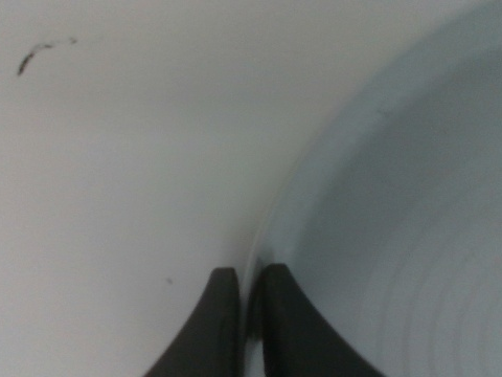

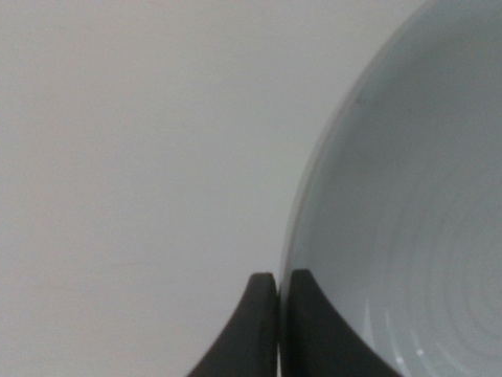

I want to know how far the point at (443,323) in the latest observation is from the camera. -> That's 142 mm.
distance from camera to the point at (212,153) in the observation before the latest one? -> The camera is 117 mm from the point at (212,153) in the observation before the latest one.
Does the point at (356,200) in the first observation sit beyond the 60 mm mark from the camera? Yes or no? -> Yes.
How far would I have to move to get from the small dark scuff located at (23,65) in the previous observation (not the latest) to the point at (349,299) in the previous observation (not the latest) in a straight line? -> My estimate is 100 mm.
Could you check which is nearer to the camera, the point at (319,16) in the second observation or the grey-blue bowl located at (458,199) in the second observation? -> The grey-blue bowl located at (458,199) in the second observation is closest.
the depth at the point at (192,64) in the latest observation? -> I'd say 283 mm.
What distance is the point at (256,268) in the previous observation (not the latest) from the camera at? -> About 121 mm.
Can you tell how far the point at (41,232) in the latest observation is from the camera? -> The point at (41,232) in the latest observation sits about 265 mm away.
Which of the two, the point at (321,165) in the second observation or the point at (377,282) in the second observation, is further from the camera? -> Looks like the point at (321,165) in the second observation.
